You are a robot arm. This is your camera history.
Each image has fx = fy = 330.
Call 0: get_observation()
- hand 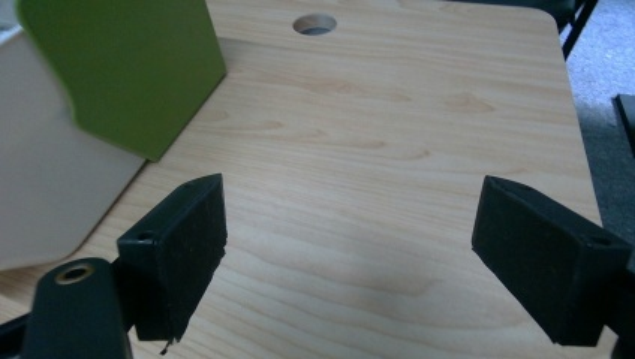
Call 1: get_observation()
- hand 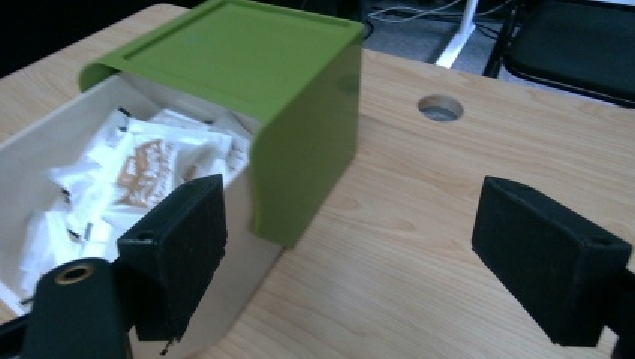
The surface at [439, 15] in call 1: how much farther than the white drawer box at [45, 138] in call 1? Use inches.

61.9

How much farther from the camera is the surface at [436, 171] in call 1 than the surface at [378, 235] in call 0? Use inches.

4.0

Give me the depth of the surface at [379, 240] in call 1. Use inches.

10.2

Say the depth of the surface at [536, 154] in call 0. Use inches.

9.2

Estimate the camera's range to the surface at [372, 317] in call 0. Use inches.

6.8

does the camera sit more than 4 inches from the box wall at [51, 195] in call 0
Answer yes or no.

Yes.

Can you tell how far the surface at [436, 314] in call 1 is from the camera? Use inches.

8.7

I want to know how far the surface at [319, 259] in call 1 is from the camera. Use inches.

9.9

